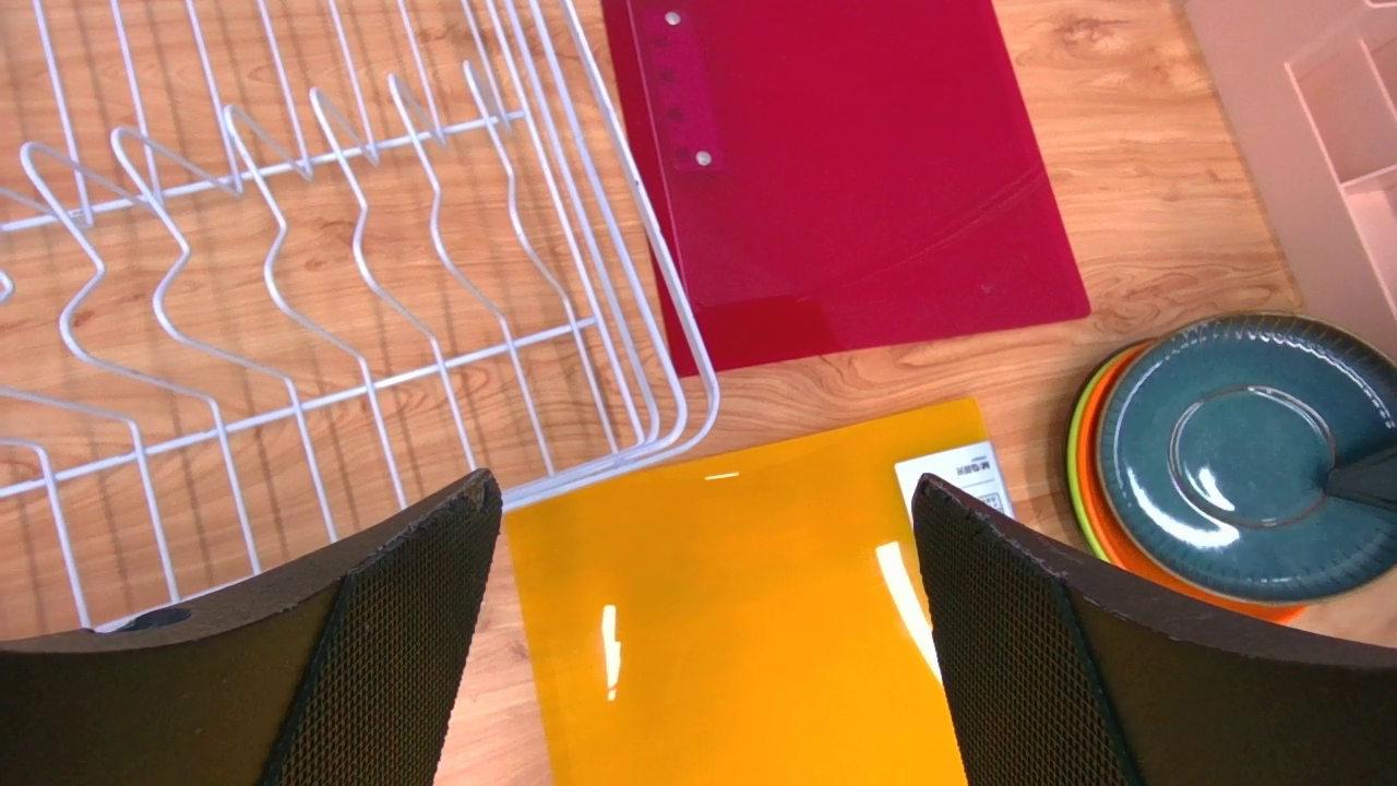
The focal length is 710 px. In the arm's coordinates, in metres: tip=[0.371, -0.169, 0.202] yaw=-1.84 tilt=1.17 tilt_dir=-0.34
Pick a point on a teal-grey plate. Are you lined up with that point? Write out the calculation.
Teal-grey plate: pixel (1253, 400)
Where the gripper would land if it went straight down: (639, 554)
Gap right in the picture ≈ 0.317 m
Gap up in the picture ≈ 0.084 m
Picture right, in the arm's axes = (cos(yaw), sin(yaw)) = (cos(-1.84), sin(-1.84)) = (-0.266, -0.964)
Picture up, in the arm's axes = (-sin(yaw), cos(yaw)) = (0.964, -0.266)
Move = gap right * picture right + gap up * picture up = 0.317 * (-0.266, -0.964) + 0.084 * (0.964, -0.266) = (-0.003, -0.328) m
Target = tip + move = (0.371, -0.169) + (-0.003, -0.328) = (0.368, -0.497) m
Length of the move = sqrt((-0.003)^2 + (-0.328)^2) = 0.328 m
Lined up (within 0.02 m)? 0.328 >= 0.02, so no
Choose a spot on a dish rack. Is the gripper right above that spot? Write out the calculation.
Dish rack: pixel (327, 216)
Where the gripper would land if it went straight down: (639, 554)
Gap right in the picture ≈ -0.157 m
Gap up in the picture ≈ 0.154 m
Picture right, in the arm's axes = (cos(yaw), sin(yaw)) = (cos(-1.84), sin(-1.84)) = (-0.266, -0.964)
Picture up, in the arm's axes = (-sin(yaw), cos(yaw)) = (0.964, -0.266)
Move = gap right * picture right + gap up * picture up = -0.157 * (-0.266, -0.964) + 0.154 * (0.964, -0.266) = (0.190, 0.110) m
Target = tip + move = (0.371, -0.169) + (0.190, 0.110) = (0.561, -0.059) m
Length of the move = sqrt(0.190^2 + 0.110^2) = 0.220 m
Lined up (within 0.02 m)? 0.220 >= 0.02, so no
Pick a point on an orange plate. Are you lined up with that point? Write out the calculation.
Orange plate: pixel (1108, 531)
Where the gripper would land if it went straight down: (639, 554)
Gap right in the picture ≈ 0.227 m
Gap up in the picture ≈ 0.015 m
Picture right, in the arm's axes = (cos(yaw), sin(yaw)) = (cos(-1.84), sin(-1.84)) = (-0.266, -0.964)
Picture up, in the arm's axes = (-sin(yaw), cos(yaw)) = (0.964, -0.266)
Move = gap right * picture right + gap up * picture up = 0.227 * (-0.266, -0.964) + 0.015 * (0.964, -0.266) = (-0.046, -0.223) m
Target = tip + move = (0.371, -0.169) + (-0.046, -0.223) = (0.325, -0.392) m
Length of the move = sqrt((-0.046)^2 + (-0.223)^2) = 0.228 m
Lined up (within 0.02 m)? 0.228 >= 0.02, so no
